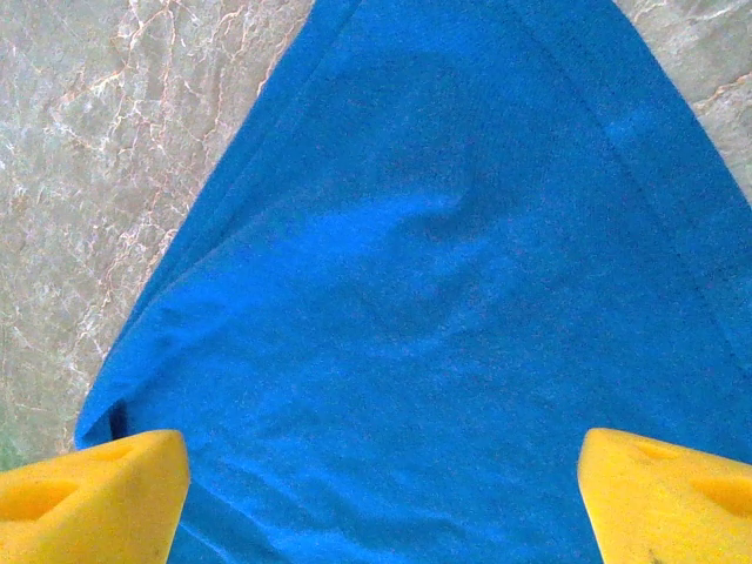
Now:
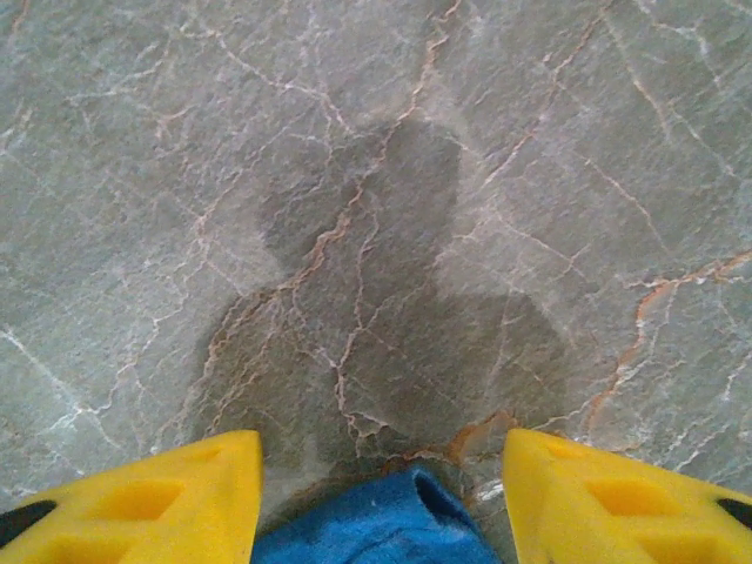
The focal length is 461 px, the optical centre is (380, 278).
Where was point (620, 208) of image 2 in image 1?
out of view
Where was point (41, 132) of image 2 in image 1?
out of view
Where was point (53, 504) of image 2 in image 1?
on the gripper
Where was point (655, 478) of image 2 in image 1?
on the gripper
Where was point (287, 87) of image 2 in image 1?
out of view
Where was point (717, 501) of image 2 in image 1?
on the gripper
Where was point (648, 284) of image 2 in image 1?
out of view
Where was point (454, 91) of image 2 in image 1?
out of view
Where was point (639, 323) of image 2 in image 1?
out of view
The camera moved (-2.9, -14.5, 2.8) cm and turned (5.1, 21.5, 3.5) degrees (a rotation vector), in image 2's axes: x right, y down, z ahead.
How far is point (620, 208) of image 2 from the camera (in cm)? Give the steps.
In image 1: out of view, so can't triangulate
Depth ~ 8.7 cm
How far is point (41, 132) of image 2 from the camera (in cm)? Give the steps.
In image 1: out of view, so can't triangulate
Depth ~ 8.4 cm
